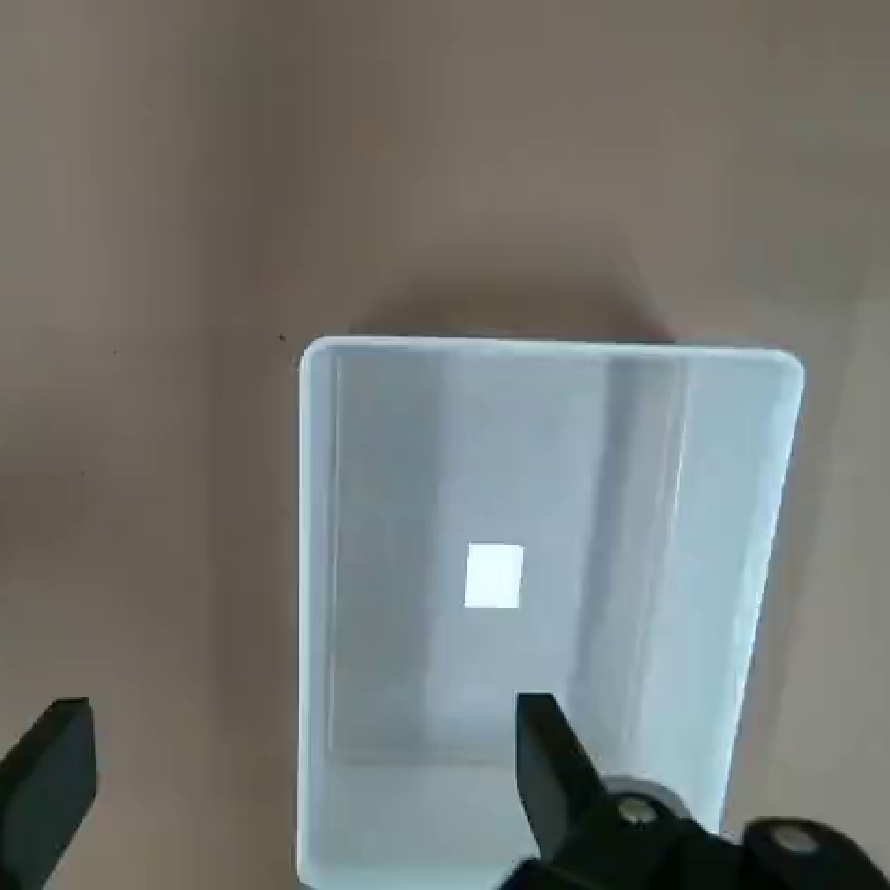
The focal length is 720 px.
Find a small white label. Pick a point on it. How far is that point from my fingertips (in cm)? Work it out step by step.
Where the fingertips would meet: at (311, 699), depth ≈ 15.6 cm
Small white label: at (494, 564), depth ≈ 46.6 cm
Ahead = object depth − fingertip depth = 46.6 − 15.6 = 31.0 cm
Right of the fingertips ≈ 10.1 cm
Down from the fingertips ≈ 2.1 cm
Distance = √(ahead² + right² + down²) = √(31.0² + 10.1² + 2.1²) = 32.7 cm
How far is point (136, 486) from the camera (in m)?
0.454
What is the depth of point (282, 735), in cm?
49.7
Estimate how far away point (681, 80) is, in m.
0.392
